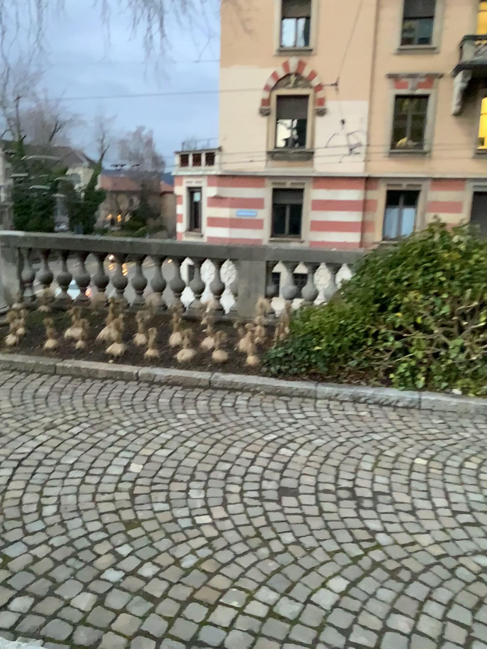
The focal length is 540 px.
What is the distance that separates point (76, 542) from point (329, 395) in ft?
8.63

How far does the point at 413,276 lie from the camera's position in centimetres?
468

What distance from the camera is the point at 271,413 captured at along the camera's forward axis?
13.8 feet

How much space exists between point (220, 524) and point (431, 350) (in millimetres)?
2731

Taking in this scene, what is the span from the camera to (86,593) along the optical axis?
2.21 m

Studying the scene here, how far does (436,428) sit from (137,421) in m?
2.24

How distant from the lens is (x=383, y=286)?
4797mm

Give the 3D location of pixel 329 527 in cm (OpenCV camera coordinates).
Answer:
(45, 107, 274)

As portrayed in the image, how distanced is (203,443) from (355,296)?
80.8 inches

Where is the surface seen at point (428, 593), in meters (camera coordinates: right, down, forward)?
(0.80, 1.18, 2.30)

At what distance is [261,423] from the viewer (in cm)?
402

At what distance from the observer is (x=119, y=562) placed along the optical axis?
2.40m

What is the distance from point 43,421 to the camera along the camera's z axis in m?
3.91

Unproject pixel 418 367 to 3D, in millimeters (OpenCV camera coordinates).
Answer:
(1539, 440, 4688)

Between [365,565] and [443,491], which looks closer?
[365,565]

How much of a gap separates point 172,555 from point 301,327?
2.78 m

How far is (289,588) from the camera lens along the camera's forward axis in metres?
2.29

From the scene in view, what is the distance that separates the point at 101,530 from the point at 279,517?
0.90m

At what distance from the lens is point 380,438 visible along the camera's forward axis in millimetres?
3811
